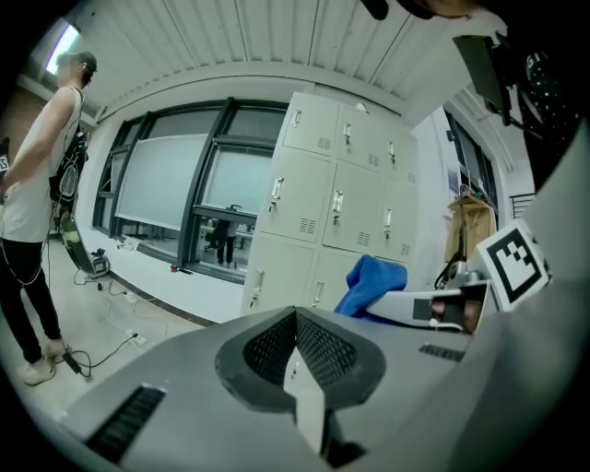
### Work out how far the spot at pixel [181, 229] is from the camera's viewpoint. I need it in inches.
I'd estimate 50.0in.

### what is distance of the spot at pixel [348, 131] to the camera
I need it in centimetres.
The depth is 64.9cm.

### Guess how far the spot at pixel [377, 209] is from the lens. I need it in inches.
25.8in, roughly.

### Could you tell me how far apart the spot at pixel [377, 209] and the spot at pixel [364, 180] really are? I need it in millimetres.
Approximately 169mm.

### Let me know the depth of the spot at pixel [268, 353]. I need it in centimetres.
I'd say 7.1cm.

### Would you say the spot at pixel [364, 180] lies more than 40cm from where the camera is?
Yes

